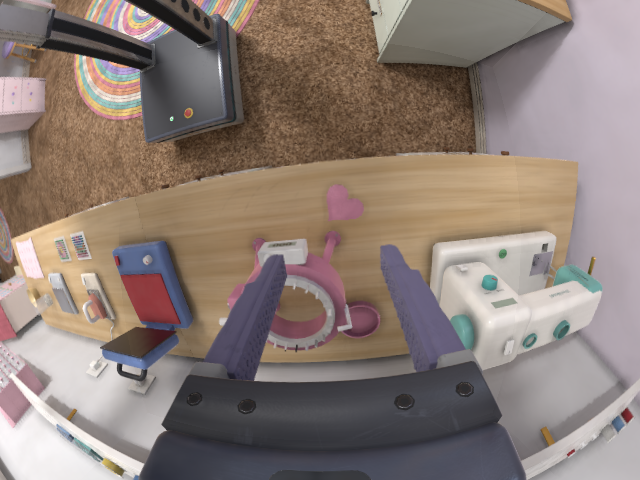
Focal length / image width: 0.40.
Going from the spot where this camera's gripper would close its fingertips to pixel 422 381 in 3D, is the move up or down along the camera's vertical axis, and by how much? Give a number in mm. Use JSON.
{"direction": "down", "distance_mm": 20}

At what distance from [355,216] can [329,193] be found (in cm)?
7.4

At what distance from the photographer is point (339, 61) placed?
3.536ft

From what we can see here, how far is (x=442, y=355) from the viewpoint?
6.8cm

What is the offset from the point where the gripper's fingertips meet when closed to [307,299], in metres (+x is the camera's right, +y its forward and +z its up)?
(-0.039, 0.453, -0.133)

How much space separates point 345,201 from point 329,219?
0.170 feet

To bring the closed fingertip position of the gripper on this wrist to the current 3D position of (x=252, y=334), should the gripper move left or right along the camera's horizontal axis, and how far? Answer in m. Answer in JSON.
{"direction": "left", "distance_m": 0.036}

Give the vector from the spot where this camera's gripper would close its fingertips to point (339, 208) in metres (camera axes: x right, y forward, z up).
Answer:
(0.033, 0.367, 0.080)

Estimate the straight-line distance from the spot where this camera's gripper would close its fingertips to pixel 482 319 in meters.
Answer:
0.319

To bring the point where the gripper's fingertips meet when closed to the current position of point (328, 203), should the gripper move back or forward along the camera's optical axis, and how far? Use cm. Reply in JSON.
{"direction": "forward", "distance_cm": 36.4}

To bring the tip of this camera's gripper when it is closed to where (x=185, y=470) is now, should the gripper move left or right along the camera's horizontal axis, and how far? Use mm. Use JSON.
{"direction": "left", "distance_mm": 36}

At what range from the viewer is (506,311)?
322mm

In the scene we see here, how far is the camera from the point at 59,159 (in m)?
1.278

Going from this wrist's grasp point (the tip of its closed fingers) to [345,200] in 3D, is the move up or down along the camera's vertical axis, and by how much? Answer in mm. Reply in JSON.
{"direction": "up", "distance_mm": 97}

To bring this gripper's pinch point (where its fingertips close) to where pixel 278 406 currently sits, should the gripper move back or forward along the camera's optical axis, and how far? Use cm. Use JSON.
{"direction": "back", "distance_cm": 11.7}

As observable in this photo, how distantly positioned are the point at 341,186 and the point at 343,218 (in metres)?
0.069

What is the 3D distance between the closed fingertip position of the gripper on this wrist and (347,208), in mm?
378

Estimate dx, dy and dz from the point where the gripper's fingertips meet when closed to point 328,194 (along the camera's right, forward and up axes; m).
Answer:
(0.009, 0.358, 0.109)

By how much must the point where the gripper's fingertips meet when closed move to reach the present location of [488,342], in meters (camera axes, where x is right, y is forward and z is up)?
(0.262, 0.158, -0.150)

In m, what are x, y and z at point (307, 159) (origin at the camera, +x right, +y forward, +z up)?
(-0.064, 1.269, 0.414)
